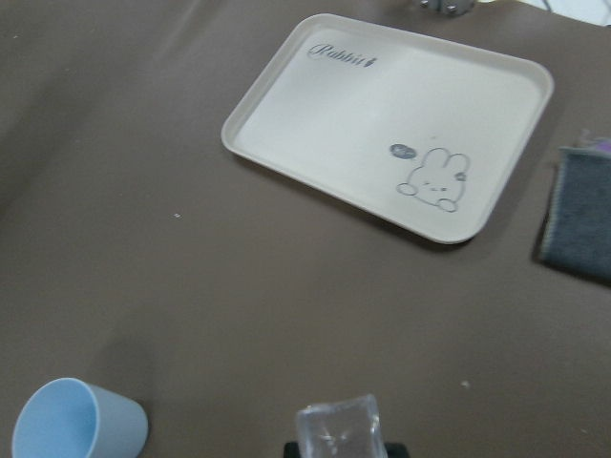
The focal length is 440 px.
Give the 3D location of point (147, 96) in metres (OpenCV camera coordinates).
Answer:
(-0.213, -0.176, 0.592)

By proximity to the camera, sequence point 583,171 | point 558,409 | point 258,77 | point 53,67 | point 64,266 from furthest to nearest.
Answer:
point 53,67
point 258,77
point 64,266
point 583,171
point 558,409

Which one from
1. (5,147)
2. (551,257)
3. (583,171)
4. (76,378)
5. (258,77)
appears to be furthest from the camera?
(5,147)

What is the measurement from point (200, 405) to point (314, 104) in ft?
1.112

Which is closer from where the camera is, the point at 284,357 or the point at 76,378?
the point at 284,357

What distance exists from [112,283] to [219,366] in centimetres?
16.2

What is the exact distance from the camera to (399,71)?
499 millimetres

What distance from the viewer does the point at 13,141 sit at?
0.623 metres

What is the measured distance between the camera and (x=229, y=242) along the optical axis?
1.516 ft

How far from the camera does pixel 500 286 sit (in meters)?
0.375

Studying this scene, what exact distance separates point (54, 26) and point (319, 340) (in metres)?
0.691

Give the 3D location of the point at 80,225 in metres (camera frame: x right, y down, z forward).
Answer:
(-0.269, -0.002, 0.524)

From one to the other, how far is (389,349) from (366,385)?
35 mm

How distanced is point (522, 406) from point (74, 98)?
2.162ft

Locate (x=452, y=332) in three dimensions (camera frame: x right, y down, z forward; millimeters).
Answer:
(121, 88, 369)

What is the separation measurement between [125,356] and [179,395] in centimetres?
7.4

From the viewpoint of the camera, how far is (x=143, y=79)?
609mm

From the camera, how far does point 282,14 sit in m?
0.593

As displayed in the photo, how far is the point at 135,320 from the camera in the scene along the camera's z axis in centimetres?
45.1

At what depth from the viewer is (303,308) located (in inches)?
16.19

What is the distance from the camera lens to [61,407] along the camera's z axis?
14.58 inches

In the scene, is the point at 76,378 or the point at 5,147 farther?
the point at 5,147

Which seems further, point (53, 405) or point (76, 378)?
point (76, 378)
